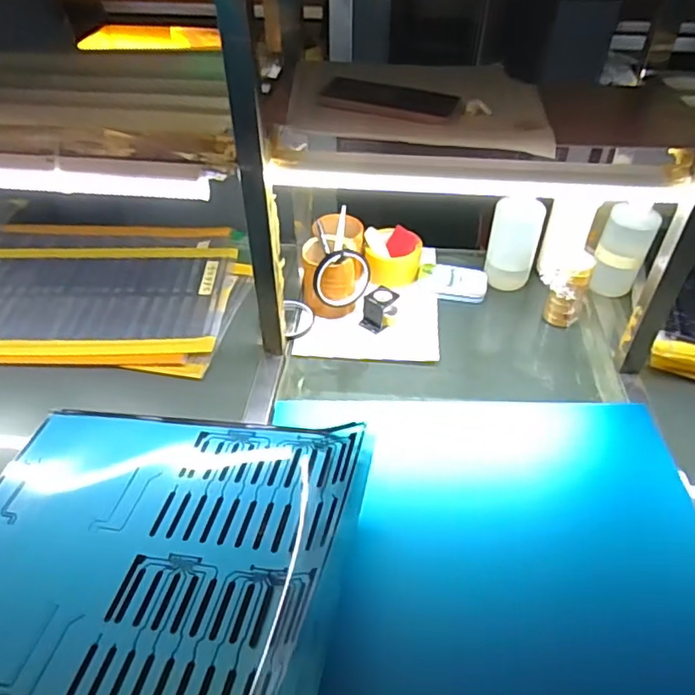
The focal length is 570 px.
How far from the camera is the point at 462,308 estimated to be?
3.049 feet

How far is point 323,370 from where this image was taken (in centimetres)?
82.8

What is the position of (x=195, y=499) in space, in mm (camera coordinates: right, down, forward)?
(-163, 163, 610)

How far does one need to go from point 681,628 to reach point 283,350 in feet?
1.893

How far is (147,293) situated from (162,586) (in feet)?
1.778

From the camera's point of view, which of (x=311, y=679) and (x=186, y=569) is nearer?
(x=311, y=679)

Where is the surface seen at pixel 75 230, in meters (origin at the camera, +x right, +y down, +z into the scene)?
(-0.518, -0.221, 1.079)

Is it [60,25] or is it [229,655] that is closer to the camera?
[229,655]

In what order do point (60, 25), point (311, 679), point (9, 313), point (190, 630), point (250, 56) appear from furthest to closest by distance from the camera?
point (60, 25) → point (9, 313) → point (250, 56) → point (190, 630) → point (311, 679)

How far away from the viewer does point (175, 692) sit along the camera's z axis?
0.465 m

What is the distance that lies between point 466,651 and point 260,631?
11.91 inches

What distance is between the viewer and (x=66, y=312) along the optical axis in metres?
0.916

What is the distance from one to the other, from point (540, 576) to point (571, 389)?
0.260 meters

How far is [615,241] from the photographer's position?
36.38 inches

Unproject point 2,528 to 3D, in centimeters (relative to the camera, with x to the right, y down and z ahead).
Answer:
(-37.8, 19.8, 62.2)

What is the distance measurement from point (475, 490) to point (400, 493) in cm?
9.7

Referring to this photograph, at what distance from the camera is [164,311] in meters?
0.913

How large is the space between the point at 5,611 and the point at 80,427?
23.2 centimetres

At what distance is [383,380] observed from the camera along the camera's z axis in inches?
31.64

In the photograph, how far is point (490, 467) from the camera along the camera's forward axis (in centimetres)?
73.2

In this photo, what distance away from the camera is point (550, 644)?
2.130ft

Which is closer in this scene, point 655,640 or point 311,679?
point 311,679

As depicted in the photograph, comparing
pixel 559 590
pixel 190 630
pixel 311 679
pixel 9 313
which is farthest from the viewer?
pixel 9 313
